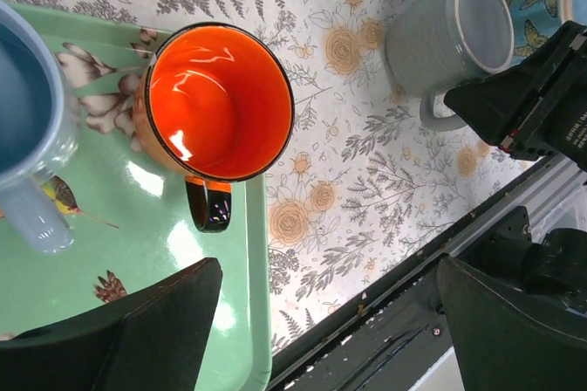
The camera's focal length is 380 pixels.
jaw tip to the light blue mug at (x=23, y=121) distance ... 21.8 cm
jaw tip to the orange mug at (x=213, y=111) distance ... 19.4 cm
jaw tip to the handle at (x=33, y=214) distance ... 14.6 cm
